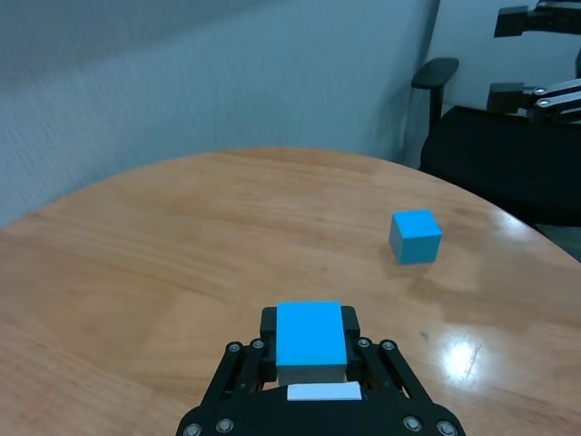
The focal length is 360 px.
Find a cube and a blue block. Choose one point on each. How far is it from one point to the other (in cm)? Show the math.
Cube: at (311, 354), depth ≈ 14.3 cm
Blue block: at (414, 232), depth ≈ 26.9 cm
Gap in the image plane ≈ 9.8 cm
Depth gap = 26.9 - 14.3 = 12.6 cm
Distance = √(gap in the image plane² + depth gap²) = √(9.8² + 12.6²) = 16.0 cm
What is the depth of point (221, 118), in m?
0.571
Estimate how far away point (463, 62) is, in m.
1.068
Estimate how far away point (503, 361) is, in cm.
22.0
